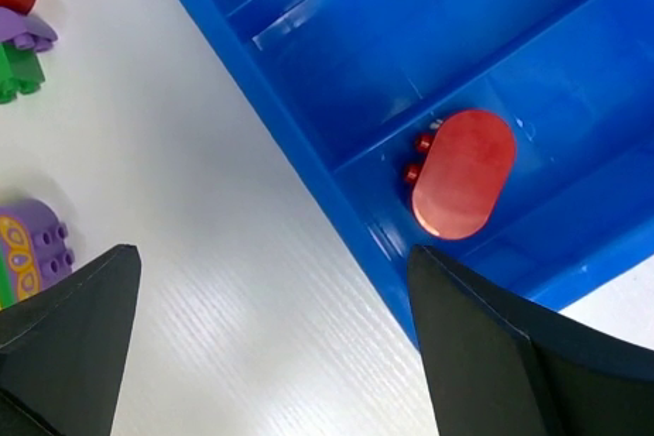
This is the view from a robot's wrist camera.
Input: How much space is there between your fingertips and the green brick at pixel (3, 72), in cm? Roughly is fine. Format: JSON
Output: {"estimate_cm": 21}
